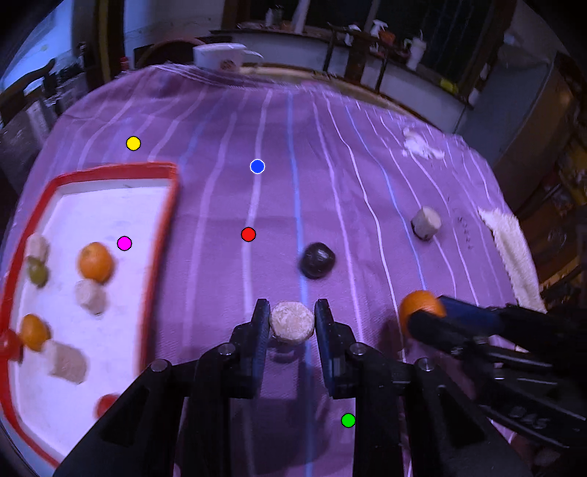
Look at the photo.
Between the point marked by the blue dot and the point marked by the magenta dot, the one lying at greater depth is the point marked by the blue dot.
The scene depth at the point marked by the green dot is 121 mm.
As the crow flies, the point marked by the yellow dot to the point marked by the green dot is 366 mm.
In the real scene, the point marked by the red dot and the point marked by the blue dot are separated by 94 mm, point to point.
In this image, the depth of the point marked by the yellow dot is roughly 214 mm.
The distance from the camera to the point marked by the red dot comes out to 189 mm.
